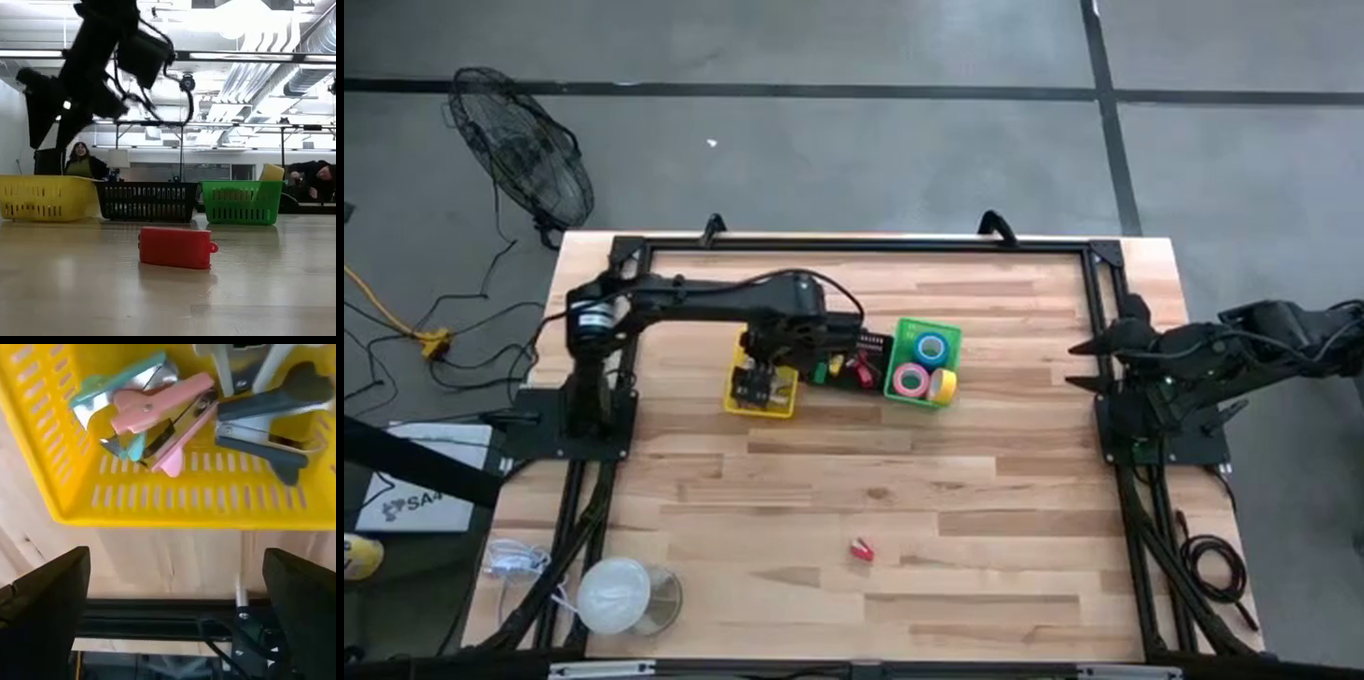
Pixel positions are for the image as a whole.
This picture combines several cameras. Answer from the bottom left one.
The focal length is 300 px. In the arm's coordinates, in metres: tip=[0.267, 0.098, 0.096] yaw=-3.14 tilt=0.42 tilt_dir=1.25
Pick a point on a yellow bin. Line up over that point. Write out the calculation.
Yellow bin: at (130, 497)
Where the gripper would land: (192, 436)
Gap right in the image ≈ -0.032 m
Gap up in the image ≈ -0.021 m
Image right, in the arm's axes = (cos(yaw), sin(yaw)) = (cos(-3.14), sin(-3.14)) = (-1.000, -0.002)
Image up, in the arm's axes = (-sin(yaw), cos(yaw)) = (0.002, -1.000)
Move = gap right · image right + gap up · image up = -0.032 · (-1.000, -0.002) + (-0.021) · (0.002, -1.000) = (0.032, 0.021) m
New position = tip + move = (0.267, 0.098) + (0.032, 0.021) = (0.299, 0.119) m
Length of the move = √(0.032² + 0.021²) = 0.038 m
Lined up already (within 0.02 m)? 0.038 ≥ 0.02, so no
